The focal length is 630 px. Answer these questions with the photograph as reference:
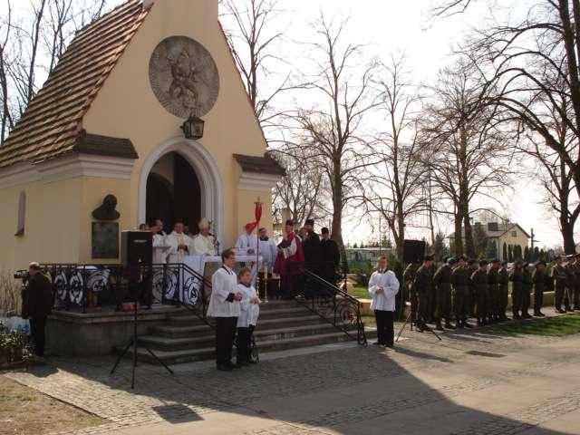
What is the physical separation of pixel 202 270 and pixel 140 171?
9.37 feet

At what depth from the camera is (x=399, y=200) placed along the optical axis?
38750mm

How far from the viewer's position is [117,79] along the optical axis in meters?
14.7

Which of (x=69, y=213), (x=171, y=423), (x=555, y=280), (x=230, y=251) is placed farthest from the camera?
(x=555, y=280)

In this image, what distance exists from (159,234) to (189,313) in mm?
2302

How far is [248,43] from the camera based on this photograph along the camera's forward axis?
28969 millimetres

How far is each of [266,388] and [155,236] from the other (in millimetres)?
5580

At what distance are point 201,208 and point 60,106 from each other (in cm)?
441

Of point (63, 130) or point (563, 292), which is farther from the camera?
point (563, 292)

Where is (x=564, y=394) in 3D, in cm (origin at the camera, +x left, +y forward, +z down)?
(-411, 940, 266)

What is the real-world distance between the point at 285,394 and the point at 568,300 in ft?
63.3

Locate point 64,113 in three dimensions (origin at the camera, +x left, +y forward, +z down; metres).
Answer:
(5.49, 15.29, -2.53)

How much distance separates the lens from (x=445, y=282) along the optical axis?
1738 centimetres

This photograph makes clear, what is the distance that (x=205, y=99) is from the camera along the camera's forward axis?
53.5 ft

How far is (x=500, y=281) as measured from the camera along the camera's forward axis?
19906 millimetres

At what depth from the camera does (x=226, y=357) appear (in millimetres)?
10945

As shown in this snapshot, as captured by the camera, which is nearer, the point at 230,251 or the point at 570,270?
the point at 230,251

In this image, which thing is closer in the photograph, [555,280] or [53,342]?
[53,342]

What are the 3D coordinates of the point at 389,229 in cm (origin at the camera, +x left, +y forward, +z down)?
(-628, 3966, 77)

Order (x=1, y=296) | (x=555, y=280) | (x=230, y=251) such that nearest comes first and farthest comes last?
(x=230, y=251) < (x=1, y=296) < (x=555, y=280)

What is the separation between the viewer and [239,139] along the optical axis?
55.5ft

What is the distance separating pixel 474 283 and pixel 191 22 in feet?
36.1

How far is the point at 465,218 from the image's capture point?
3562cm
